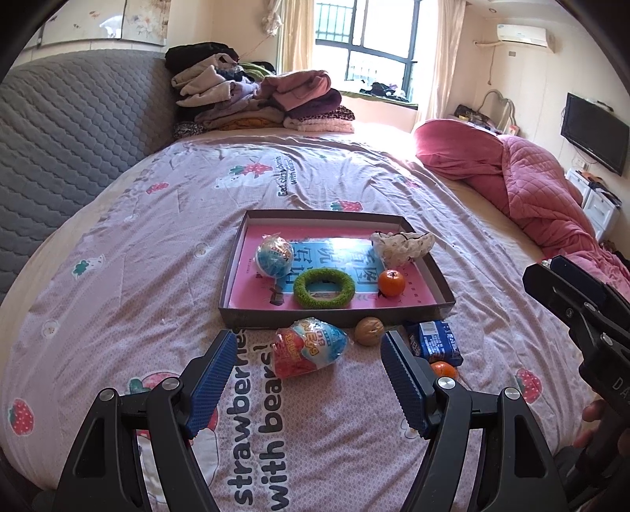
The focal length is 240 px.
Q1. If a robot used the toy egg at x=274, y=255's position as its estimate of where the blue pack is, which way would that estimate be off in the image, right or left?
A1. left

Q2. Mirror this picture across its vertical midline: is the blue pack now left or right of centre?
A2. left

Q3. Which way does the orange at x=392, y=283 slide in the picture if it's pulled away from the toy egg at x=274, y=255, right or left?
A3. right

